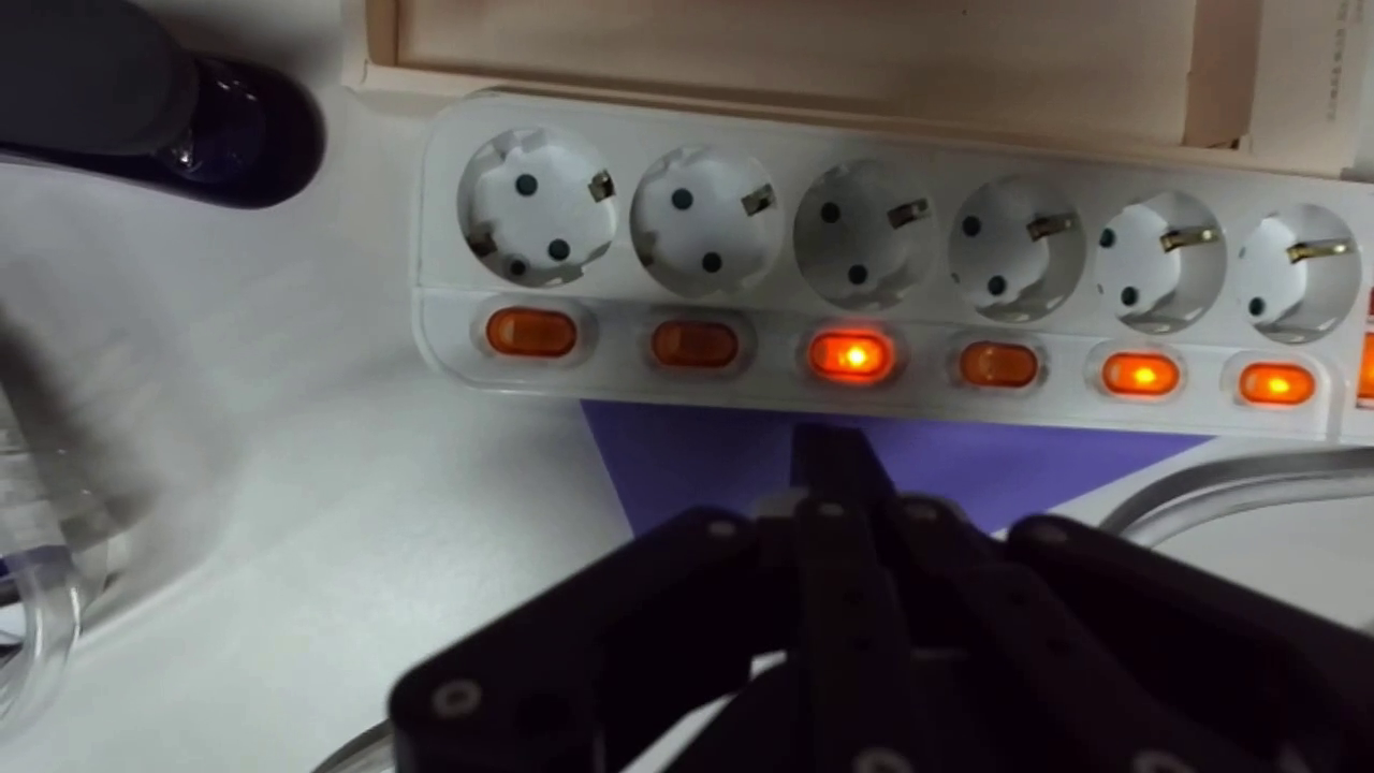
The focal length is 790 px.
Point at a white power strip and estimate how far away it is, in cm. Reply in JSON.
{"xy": [1138, 296], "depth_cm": 23.6}
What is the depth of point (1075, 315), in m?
0.217
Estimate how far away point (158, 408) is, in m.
0.227
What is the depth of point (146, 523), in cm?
23.0
